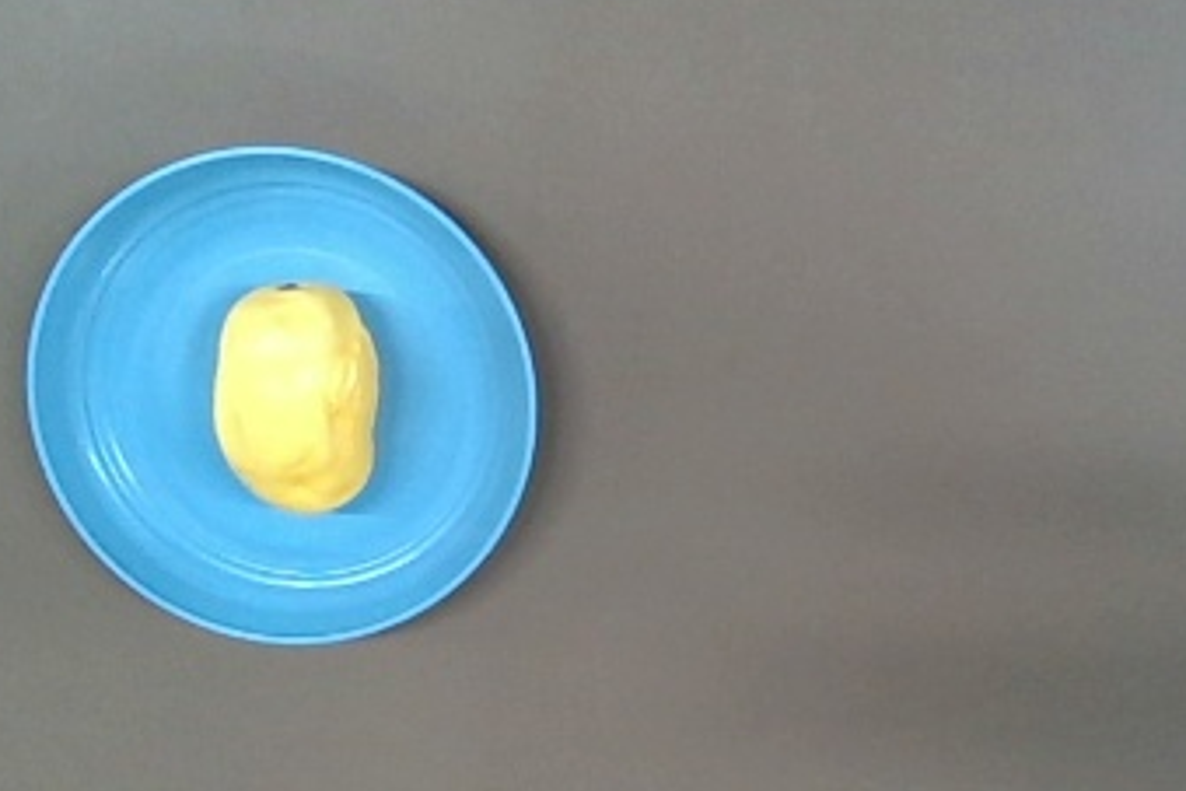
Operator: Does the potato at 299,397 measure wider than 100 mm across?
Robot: no
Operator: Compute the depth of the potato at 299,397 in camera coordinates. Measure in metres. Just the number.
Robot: 0.500
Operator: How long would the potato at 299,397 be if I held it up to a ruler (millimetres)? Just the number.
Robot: 86
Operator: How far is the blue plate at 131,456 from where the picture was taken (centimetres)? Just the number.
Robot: 54.9
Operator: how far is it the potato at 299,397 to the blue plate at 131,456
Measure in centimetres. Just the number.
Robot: 9.8
